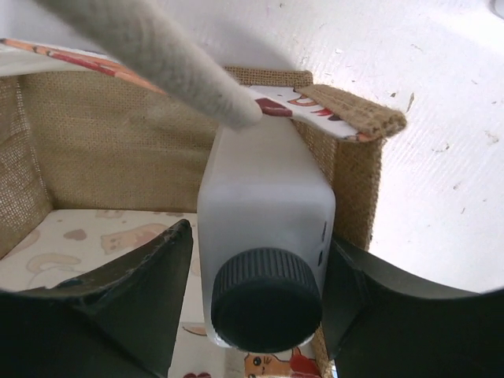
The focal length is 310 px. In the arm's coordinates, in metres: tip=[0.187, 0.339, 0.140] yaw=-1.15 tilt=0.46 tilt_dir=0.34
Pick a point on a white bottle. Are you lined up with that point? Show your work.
White bottle: at (264, 205)
Going straight down, the gripper lands at: (250, 227)
Offset right in the image ≈ 0.004 m
Offset up in the image ≈ 0.033 m
Image right, in the arm's axes = (cos(yaw), sin(yaw)) = (cos(-1.15), sin(-1.15)) = (0.408, -0.913)
Image up, in the arm's axes = (-sin(yaw), cos(yaw)) = (0.913, 0.408)
Move = offset right × image right + offset up × image up = 0.004 × (0.408, -0.913) + 0.033 × (0.913, 0.408) = (0.032, 0.010) m
New position = tip + move = (0.187, 0.339) + (0.032, 0.010) = (0.219, 0.349) m
Distance to move = √(0.032² + 0.010²) = 0.034 m
Lined up (within 0.02 m)? 0.034 ≥ 0.02, so no
